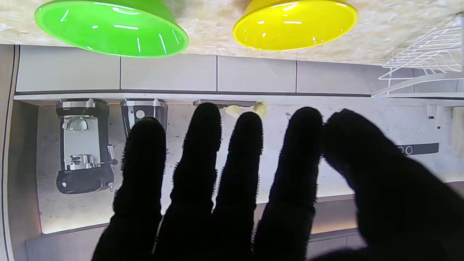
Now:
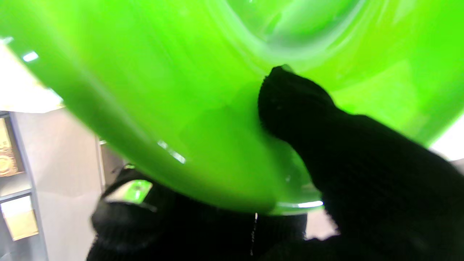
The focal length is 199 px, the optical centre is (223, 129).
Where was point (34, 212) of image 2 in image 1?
out of view
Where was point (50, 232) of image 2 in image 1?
out of view
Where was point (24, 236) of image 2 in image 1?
out of view
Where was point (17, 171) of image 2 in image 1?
out of view
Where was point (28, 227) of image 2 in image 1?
out of view
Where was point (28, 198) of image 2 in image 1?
out of view
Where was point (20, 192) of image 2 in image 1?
out of view
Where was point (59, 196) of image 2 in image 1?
out of view
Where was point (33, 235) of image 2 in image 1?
out of view
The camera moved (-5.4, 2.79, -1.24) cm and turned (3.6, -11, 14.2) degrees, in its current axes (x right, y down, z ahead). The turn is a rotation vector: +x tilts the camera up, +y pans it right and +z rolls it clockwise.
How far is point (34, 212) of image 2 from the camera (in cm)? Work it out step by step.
Same point in image 1: out of view, so can't triangulate
Estimated depth ~ 53.6 cm
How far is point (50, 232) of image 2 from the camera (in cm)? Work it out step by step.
Same point in image 1: out of view, so can't triangulate
Estimated depth ~ 52.9 cm
